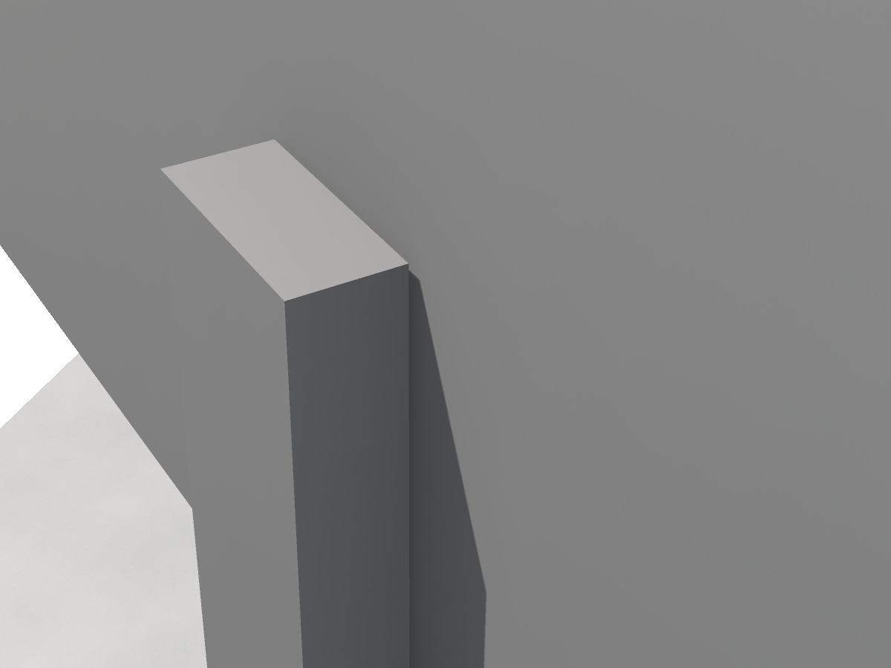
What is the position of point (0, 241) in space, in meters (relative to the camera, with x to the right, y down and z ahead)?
(-0.155, -0.032, 0.602)

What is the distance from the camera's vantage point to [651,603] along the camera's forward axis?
27.4cm

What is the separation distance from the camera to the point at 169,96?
1.328 feet

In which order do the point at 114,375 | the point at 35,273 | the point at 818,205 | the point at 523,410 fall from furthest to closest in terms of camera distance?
1. the point at 35,273
2. the point at 114,375
3. the point at 523,410
4. the point at 818,205

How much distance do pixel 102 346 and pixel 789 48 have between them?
1.144ft

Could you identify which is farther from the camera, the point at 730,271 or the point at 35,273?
the point at 35,273

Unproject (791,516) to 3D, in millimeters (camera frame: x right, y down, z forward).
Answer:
(47, 25, 234)

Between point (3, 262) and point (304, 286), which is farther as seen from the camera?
point (3, 262)

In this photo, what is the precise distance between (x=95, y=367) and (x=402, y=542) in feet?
0.703

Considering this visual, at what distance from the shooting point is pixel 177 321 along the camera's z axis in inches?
14.19

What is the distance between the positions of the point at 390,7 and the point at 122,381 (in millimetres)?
246

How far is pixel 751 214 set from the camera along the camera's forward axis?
0.223 metres

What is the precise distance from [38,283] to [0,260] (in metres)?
1.825

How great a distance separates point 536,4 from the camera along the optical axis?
0.253m

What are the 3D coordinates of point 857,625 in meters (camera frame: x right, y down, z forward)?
(0.054, 0.038, 0.228)

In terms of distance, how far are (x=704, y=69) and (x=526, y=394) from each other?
0.084 meters

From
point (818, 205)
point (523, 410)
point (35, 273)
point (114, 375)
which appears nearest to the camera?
point (818, 205)

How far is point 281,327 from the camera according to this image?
30.8 centimetres

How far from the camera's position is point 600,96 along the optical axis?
24.6cm

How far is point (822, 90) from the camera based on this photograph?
0.204 metres

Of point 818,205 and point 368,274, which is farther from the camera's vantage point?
point 368,274

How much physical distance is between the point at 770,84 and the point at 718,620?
0.087m

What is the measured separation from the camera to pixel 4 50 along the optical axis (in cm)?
52.3
